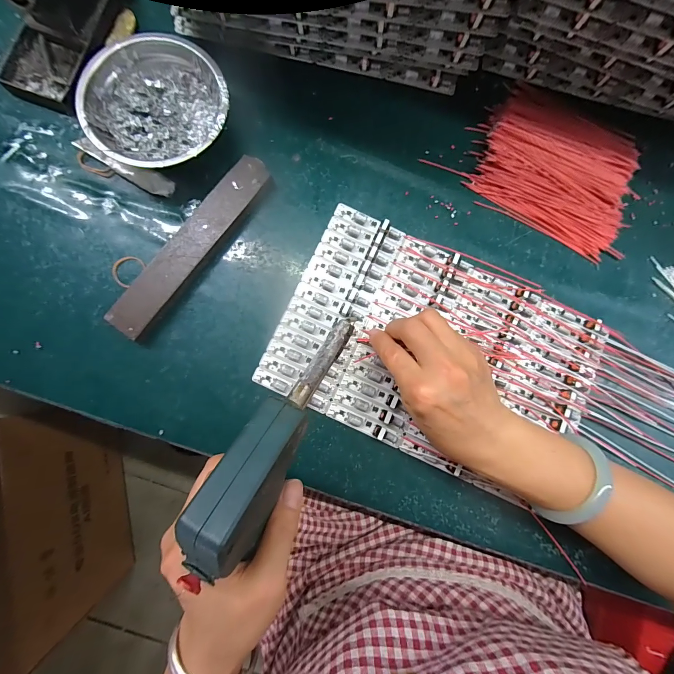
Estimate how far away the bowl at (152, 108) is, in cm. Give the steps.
Opposite edges: (75, 100), (228, 100)
Real span ≈ 14.3 cm
Span in pixels = 228 - 75 = 153 px
Focal length ≈ 320 px
Depth = focal length × real span / span in pixels = 320 × 14.3 / 153 = 29.9 cm
